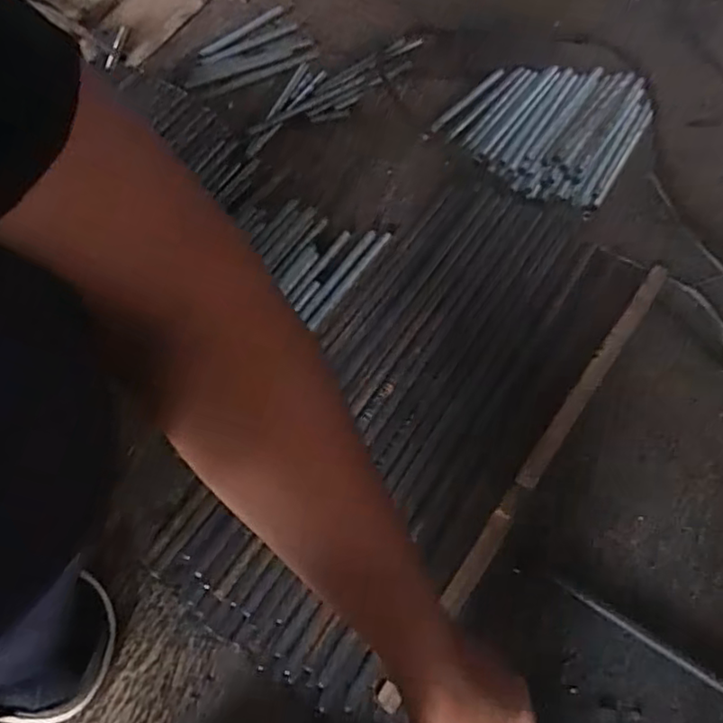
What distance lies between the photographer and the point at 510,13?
99.3 centimetres

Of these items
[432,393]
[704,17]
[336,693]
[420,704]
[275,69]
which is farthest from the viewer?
[704,17]

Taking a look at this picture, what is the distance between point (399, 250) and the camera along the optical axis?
26.76 inches

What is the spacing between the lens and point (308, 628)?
1.562 ft

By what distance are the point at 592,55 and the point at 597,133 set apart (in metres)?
0.245

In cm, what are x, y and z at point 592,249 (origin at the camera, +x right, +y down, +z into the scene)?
(25.4, -12.3, 69.6)

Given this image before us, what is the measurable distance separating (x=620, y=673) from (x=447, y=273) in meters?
0.388

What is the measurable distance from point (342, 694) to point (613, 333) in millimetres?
413

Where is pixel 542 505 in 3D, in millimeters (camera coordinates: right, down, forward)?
(155, 123, 542)

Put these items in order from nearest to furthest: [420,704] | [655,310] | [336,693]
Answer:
[420,704] < [336,693] < [655,310]

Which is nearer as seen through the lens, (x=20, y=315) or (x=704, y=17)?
(x=20, y=315)

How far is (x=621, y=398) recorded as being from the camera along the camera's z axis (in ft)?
1.985

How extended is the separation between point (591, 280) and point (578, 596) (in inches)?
12.75

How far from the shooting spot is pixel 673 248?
2.268 feet

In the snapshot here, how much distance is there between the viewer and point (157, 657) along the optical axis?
1.583ft

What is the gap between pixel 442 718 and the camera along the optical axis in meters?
0.348

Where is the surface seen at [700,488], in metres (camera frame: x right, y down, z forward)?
(0.303, 0.113, 0.566)

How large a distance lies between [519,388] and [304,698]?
317mm

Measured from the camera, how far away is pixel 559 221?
27.91 inches

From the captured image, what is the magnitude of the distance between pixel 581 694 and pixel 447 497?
17.6 cm

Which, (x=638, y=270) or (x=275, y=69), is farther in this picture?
(x=275, y=69)

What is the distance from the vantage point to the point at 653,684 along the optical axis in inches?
18.89
